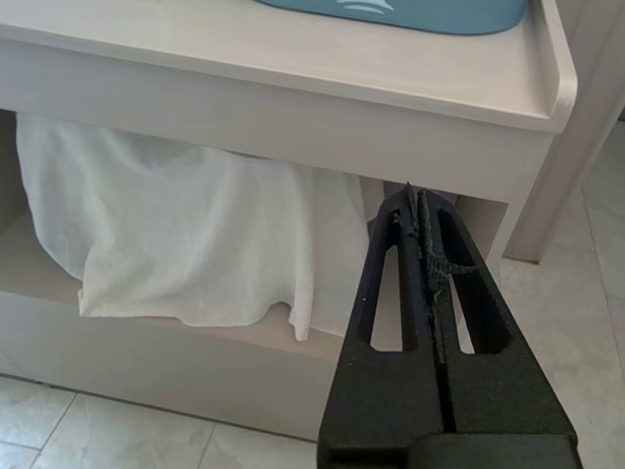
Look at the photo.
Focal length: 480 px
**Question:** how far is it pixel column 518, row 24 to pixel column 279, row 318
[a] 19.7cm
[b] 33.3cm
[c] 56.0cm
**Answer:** c

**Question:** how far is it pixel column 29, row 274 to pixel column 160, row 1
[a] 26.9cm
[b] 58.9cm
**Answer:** b

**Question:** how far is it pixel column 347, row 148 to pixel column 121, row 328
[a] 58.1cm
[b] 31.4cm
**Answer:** a

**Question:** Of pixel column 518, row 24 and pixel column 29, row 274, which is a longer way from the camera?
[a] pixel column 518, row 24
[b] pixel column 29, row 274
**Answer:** b

